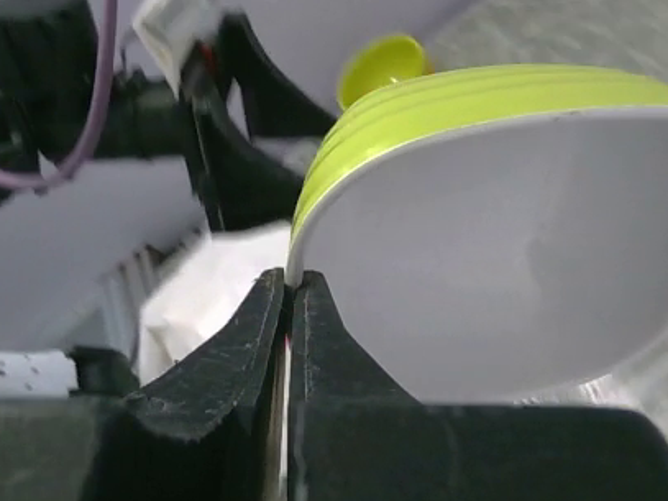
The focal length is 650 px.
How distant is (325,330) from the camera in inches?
4.10

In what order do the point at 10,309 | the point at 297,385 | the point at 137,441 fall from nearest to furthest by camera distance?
the point at 137,441 → the point at 297,385 → the point at 10,309

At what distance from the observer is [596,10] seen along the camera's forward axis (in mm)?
716

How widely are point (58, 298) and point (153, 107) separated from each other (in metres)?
0.610

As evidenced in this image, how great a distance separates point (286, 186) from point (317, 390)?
0.344 m

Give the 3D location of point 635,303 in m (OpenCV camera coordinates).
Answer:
(0.085, 0.015, 0.185)

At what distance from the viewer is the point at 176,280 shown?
29.61 inches

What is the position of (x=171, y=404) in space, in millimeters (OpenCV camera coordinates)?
(-19, 18, 75)

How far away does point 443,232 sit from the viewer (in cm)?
18.3

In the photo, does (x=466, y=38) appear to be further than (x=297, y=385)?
Yes

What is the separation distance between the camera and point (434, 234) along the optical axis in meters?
0.182

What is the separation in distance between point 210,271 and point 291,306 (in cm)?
66.8

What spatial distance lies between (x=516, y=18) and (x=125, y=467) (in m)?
0.827

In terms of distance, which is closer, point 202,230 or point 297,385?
point 297,385

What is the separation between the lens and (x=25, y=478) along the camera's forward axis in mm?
32

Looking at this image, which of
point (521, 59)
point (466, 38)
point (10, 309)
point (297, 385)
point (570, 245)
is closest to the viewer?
point (297, 385)

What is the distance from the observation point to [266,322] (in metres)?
0.107

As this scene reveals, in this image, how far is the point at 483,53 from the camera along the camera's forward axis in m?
0.770

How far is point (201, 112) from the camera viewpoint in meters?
0.390

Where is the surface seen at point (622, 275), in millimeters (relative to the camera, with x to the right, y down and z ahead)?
(81, 7, 183)

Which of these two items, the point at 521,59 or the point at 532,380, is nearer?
the point at 532,380

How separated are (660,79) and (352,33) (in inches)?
15.19

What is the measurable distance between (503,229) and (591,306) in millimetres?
35
